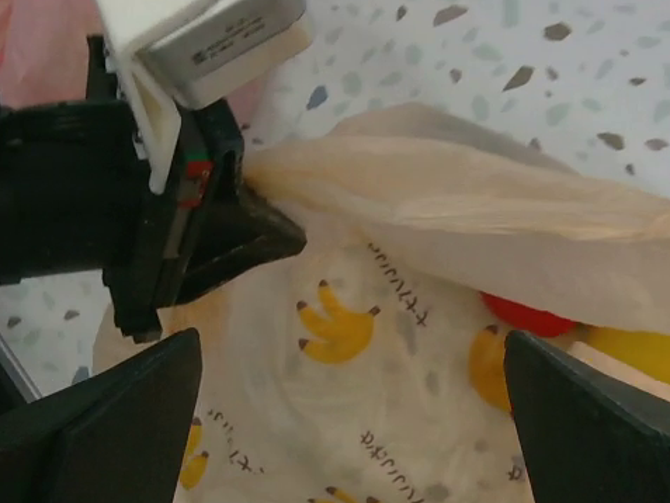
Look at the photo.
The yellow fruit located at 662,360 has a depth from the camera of 310 millimeters.
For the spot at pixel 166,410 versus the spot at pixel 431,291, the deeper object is the spot at pixel 431,291.
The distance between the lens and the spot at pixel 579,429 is 96 millimeters.
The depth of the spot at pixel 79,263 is 190 millimeters.
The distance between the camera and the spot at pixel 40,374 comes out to 415 millimeters.
